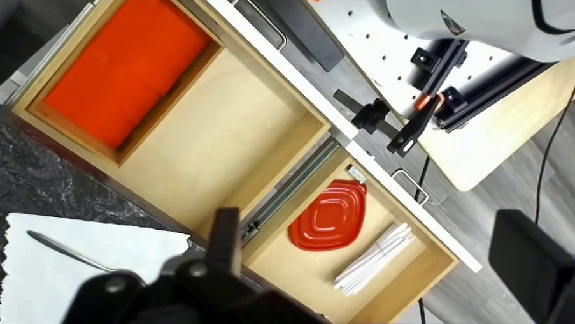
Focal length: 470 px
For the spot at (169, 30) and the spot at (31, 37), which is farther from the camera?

spot at (31, 37)

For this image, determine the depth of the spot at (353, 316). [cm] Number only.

107.8

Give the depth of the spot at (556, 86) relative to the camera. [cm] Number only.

75.4

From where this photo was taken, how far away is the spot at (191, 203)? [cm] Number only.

86.0

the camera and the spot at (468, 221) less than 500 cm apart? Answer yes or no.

yes

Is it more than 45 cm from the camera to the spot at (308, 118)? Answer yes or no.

yes

